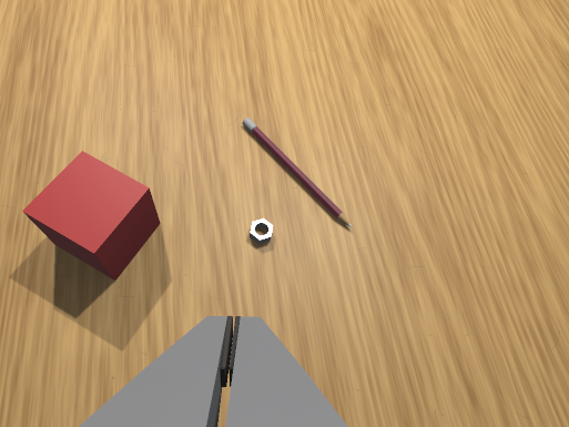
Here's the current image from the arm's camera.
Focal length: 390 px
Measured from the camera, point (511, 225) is 33.6 cm away.
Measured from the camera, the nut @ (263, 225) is 29.7 cm away.
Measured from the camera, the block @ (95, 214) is 23.2 cm away.
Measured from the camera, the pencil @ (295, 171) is 32.1 cm away.
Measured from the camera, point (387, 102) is 38.1 cm away.
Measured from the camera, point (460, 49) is 43.3 cm away.
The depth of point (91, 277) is 26.5 cm.
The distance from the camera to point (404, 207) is 32.9 cm.
